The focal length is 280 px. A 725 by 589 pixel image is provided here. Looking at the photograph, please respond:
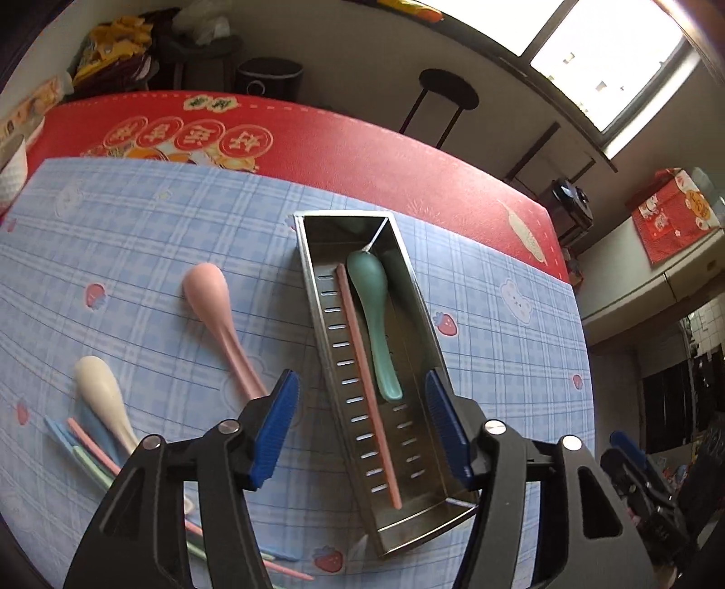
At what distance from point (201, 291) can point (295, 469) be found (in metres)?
0.155

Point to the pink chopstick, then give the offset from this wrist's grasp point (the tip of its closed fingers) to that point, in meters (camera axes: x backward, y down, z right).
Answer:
(367,385), offset (-0.092, 0.034, 0.006)

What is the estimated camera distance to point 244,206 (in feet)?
0.847

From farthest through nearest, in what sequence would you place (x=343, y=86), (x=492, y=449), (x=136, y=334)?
(x=343, y=86), (x=136, y=334), (x=492, y=449)

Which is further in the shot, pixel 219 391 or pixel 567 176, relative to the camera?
pixel 567 176

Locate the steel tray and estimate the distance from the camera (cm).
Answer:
(410, 272), 23.7 cm

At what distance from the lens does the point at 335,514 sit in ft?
0.558

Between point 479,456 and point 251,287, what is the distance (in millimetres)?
214

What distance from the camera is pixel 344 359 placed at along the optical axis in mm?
227

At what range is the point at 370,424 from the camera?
0.211 m

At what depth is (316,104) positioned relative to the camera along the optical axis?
931 millimetres

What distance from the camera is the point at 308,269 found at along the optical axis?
0.676ft

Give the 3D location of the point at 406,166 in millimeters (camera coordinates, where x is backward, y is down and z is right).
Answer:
(-376, -199, 69)

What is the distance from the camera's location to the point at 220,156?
0.911 ft

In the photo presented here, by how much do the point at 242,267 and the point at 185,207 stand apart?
0.332 feet

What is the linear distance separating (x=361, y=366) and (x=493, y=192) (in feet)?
1.335

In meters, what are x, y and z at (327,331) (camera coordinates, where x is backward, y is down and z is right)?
(-0.232, 0.025, -0.028)

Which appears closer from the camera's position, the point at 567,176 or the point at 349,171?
the point at 349,171

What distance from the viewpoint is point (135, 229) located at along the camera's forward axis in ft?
0.675
